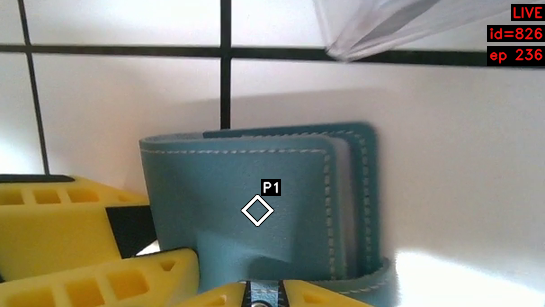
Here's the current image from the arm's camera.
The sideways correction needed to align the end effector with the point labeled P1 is 0.002 m left.
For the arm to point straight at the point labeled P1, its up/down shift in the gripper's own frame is 0.015 m up.
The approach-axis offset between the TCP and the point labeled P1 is 0.020 m.
